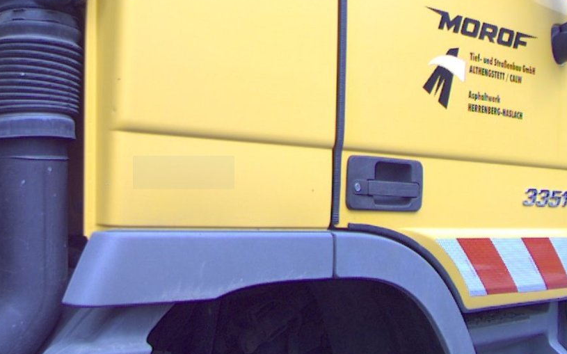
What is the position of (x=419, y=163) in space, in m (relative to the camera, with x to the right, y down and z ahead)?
(0.32, -0.03, 1.76)

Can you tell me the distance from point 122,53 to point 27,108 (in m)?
0.40

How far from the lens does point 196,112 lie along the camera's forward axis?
4.95ft

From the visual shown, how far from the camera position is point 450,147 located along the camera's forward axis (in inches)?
63.7

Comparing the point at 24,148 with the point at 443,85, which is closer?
the point at 24,148

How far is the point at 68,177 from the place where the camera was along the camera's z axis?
1.35 metres

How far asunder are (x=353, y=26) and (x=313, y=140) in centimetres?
23

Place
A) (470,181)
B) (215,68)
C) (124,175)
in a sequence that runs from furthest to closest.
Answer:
(470,181) → (215,68) → (124,175)

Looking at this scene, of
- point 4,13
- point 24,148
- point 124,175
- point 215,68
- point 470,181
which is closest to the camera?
point 4,13

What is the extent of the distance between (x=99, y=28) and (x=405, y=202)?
0.80 metres

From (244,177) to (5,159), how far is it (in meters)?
0.52

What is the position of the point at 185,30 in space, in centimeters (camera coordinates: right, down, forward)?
(-21, -31, 150)

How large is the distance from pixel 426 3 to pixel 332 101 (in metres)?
0.30

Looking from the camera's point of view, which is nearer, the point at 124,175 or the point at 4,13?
the point at 4,13

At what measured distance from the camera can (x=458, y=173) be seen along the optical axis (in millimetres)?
1649

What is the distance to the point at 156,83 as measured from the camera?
148 cm

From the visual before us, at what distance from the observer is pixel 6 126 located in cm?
113

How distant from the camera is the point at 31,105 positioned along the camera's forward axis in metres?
1.31

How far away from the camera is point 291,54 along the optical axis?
1.57 meters

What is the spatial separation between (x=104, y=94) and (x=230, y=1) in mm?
359

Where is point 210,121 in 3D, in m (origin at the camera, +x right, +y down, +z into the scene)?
(-0.16, -0.12, 1.51)

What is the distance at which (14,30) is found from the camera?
1.09 meters

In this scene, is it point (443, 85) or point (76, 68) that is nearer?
point (76, 68)
